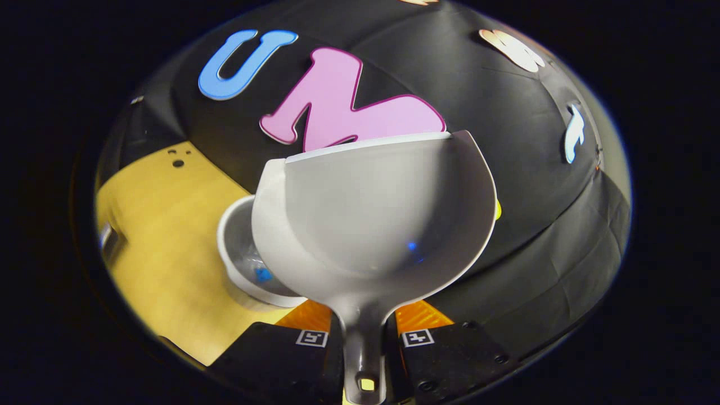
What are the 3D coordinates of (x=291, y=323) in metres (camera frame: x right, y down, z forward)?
(-0.041, 0.077, 0.078)

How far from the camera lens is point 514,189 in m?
0.38

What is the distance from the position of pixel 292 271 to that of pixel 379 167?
0.12m

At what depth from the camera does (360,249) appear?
0.15 meters

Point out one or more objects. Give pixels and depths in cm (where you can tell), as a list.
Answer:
- blue scrap (262, 275)
- bin (238, 270)
- dustpan (382, 219): 14.8 cm

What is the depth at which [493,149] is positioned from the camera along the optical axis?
1.047 feet

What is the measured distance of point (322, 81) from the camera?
28.3 cm

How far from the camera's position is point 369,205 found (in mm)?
152

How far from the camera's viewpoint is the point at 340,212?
0.513 feet

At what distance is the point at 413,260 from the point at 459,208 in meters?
0.06

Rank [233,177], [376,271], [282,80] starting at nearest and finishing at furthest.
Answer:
[376,271], [282,80], [233,177]

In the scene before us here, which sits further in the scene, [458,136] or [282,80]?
[282,80]

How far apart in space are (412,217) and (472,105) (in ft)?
1.12

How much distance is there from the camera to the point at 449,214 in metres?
0.14

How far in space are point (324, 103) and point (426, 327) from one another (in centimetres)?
42.8

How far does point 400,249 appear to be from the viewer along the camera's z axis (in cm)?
14.1

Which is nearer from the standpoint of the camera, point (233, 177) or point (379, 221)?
point (379, 221)

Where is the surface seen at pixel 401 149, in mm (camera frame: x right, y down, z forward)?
(36, -58, 151)
